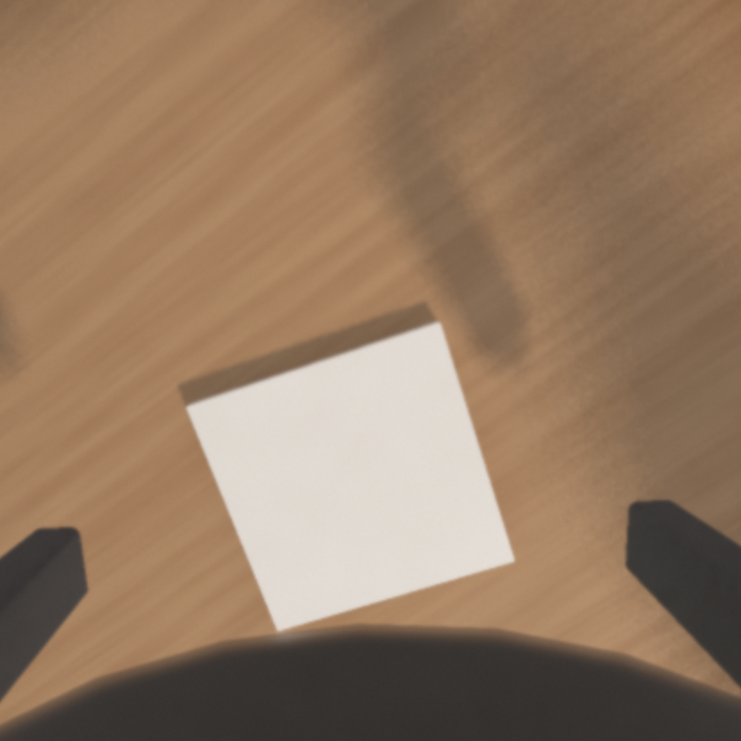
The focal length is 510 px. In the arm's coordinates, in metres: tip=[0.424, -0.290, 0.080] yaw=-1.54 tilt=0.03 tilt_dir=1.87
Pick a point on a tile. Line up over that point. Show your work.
Tile: pixel (354, 477)
Where the gripper would land: (356, 493)
Error right in the picture ≈ 0.000 m
Error up in the picture ≈ 0.004 m
Picture right, in the arm's axes = (cos(yaw), sin(yaw)) = (cos(-1.54), sin(-1.54)) = (0.031, -1.000)
Picture up, in the arm's axes = (-sin(yaw), cos(yaw)) = (1.000, 0.031)
Move = error right × picture right + error up × picture up = 0.000 × (0.031, -1.000) + 0.004 × (1.000, 0.031) = (0.004, 0.000) m
Goal = tip + move = (0.424, -0.290) + (0.004, 0.000) = (0.428, -0.290) m
Length of the move = √(0.004² + 0.000²) = 0.004 m
Lined up to begin with (within 0.02 m)? 0.004 < 0.02, so yes
